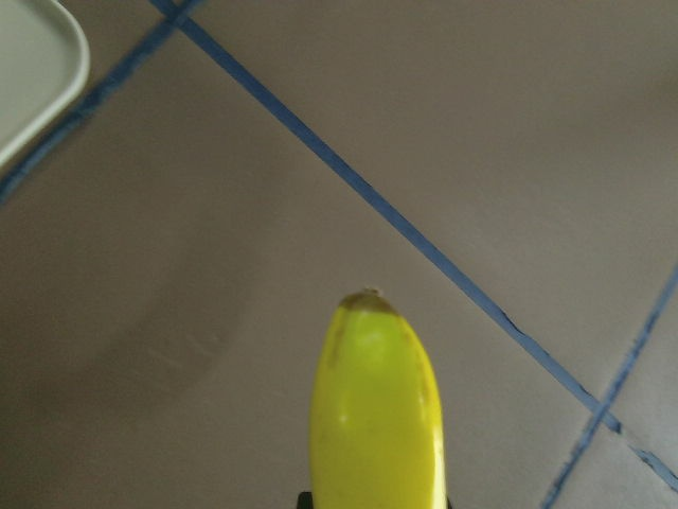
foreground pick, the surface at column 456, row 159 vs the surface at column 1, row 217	the surface at column 1, row 217
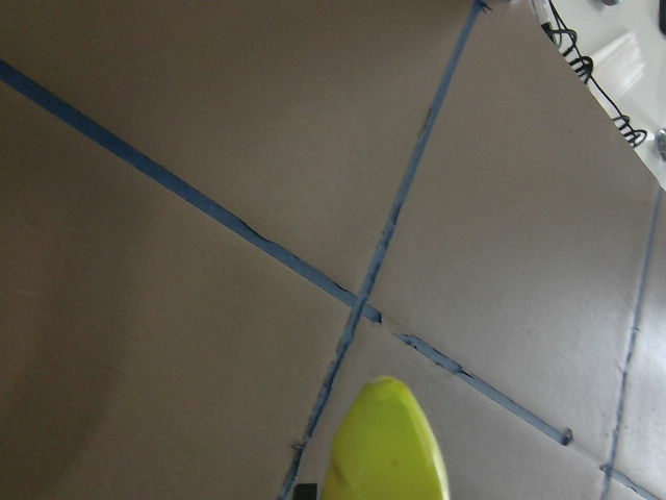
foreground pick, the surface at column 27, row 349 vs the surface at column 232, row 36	the surface at column 27, row 349
